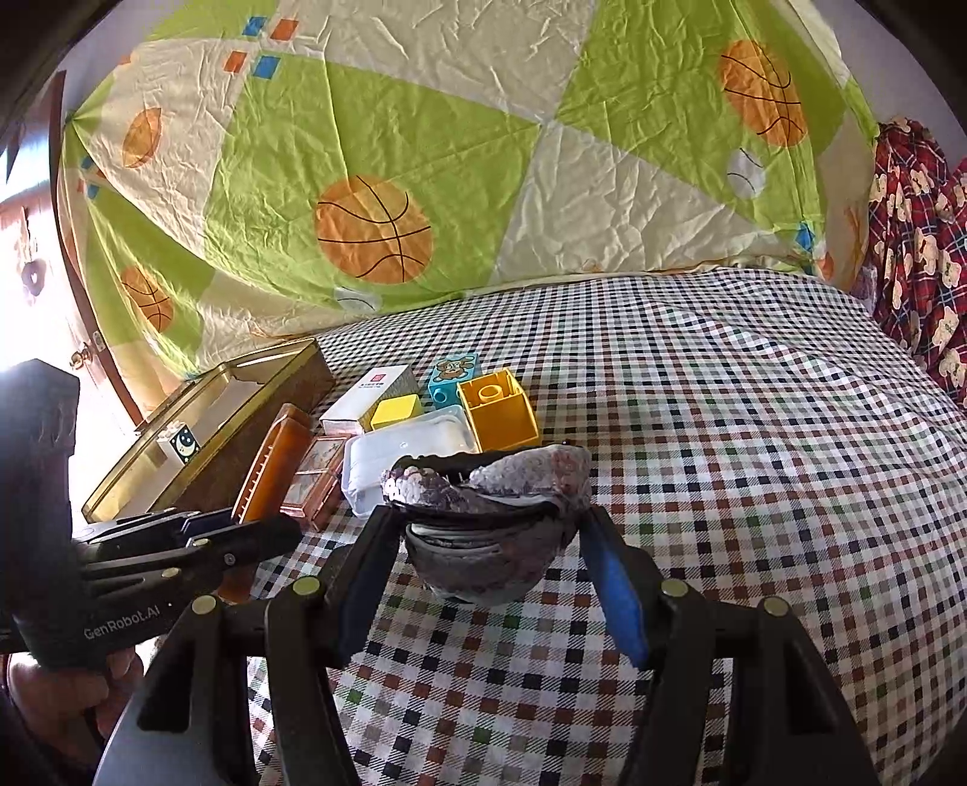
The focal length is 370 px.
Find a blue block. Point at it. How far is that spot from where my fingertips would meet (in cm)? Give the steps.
Where the fingertips would meet: at (490, 518), depth ≈ 12.9 cm
Blue block: at (454, 369), depth ≈ 25.7 cm
Ahead = object depth - fingertip depth = 25.7 - 12.9 = 12.8 cm
Right of the fingertips ≈ -2.4 cm
Down from the fingertips ≈ -6.9 cm
Total distance = √(ahead² + right² + down²) = √(12.8² + (-2.4)² + (-6.9)²) = 14.7 cm
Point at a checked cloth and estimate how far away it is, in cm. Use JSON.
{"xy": [770, 446], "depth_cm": 16.7}
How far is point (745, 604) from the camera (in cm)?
10.8
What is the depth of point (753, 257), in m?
0.361
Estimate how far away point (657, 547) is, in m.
0.145
